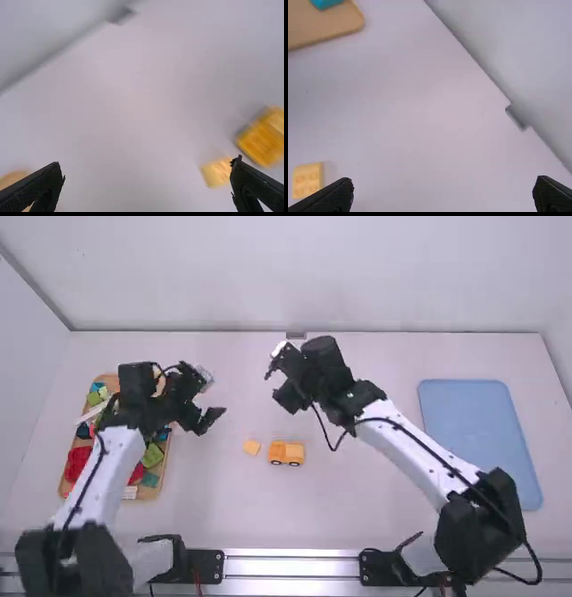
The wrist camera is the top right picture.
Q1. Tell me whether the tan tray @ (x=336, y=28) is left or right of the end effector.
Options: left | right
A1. left

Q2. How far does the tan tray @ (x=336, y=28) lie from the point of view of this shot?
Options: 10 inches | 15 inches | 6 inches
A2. 15 inches

